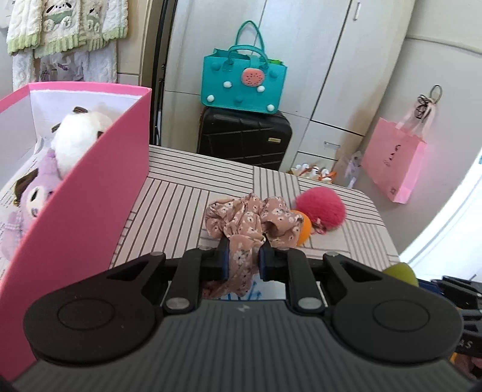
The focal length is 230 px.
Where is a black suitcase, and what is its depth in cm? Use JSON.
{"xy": [256, 139], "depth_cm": 84.4}
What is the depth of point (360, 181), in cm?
105.6
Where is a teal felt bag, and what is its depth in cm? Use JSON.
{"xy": [236, 80], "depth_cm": 74.1}
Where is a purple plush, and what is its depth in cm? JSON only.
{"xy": [52, 180], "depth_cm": 15.2}
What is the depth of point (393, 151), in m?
0.763
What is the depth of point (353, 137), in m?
1.100
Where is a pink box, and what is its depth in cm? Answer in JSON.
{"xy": [71, 242], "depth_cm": 10.0}
